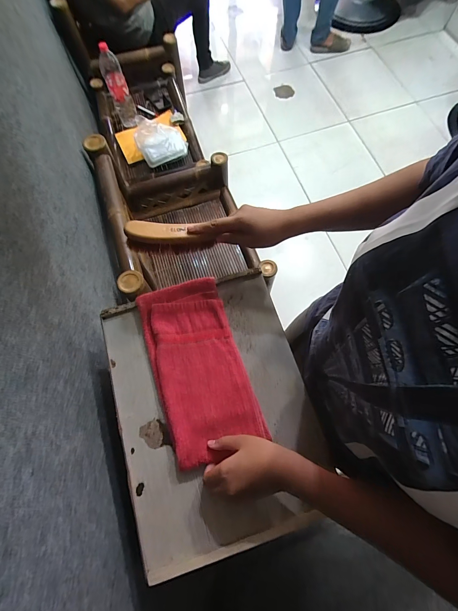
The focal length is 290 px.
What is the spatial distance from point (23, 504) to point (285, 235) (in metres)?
0.444

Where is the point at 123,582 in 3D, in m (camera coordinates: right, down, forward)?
(-0.142, 0.373, 0.390)

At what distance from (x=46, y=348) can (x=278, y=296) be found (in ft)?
3.968

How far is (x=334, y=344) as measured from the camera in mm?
319

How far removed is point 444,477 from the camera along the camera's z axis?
191mm

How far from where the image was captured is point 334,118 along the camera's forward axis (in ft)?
5.753

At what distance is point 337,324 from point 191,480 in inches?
12.48

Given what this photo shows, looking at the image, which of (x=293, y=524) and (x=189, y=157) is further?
(x=189, y=157)

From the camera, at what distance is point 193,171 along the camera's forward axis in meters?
1.173

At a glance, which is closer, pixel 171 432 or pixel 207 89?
pixel 171 432

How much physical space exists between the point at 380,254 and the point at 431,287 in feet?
0.174

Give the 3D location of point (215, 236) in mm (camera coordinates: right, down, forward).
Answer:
(-21, -108, 455)

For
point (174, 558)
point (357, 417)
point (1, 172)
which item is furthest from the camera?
point (1, 172)

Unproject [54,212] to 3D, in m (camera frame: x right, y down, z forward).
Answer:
(-0.352, -0.187, 0.583)

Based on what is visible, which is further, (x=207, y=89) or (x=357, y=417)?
(x=207, y=89)

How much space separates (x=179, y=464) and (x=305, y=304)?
122.1 cm

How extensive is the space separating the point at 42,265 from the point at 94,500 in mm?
358

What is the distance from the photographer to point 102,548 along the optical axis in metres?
0.376

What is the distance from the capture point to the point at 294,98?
1.802 m

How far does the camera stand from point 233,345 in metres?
0.481

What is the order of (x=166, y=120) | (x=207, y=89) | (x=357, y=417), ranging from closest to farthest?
(x=357, y=417) → (x=166, y=120) → (x=207, y=89)

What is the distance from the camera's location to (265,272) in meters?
1.019

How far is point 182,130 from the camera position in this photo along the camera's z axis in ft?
4.309
